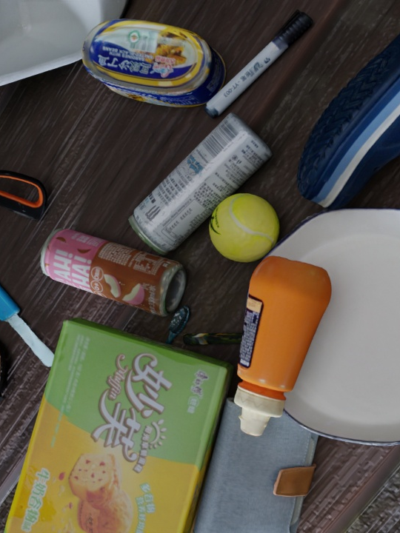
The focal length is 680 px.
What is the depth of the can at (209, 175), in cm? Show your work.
Opposite edges: (142, 240), (253, 132)
True size ≈ 15.3 cm
Size in the image = √((253 − 142)² + (240 − 132)²) = 155 px
Depth = focal length × true size ÷ size in the image = 680 × 15.3 ÷ 155 = 67.1 cm
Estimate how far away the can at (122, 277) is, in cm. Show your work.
Opposite edges: (41, 249), (183, 294)
True size ≈ 15.5 cm
Size in the image = √((183 − 41)² + (294 − 249)²) = 149 px
Depth = focal length × true size ÷ size in the image = 680 × 15.5 ÷ 149 = 70.7 cm
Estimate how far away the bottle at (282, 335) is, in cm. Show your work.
Opposite edges: (302, 261), (244, 433)
True size ≈ 15.1 cm
Size in the image = √((302 − 244)² + (433 − 261)²) = 182 px
Depth = focal length × true size ÷ size in the image = 680 × 15.1 ÷ 182 = 56.4 cm
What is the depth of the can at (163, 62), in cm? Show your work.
Opposite edges: (83, 47), (225, 75)
True size ≈ 15.0 cm
Size in the image = √((225 − 83)² + (75 − 47)²) = 145 px
Depth = focal length × true size ÷ size in the image = 680 × 15.0 ÷ 145 = 70.3 cm
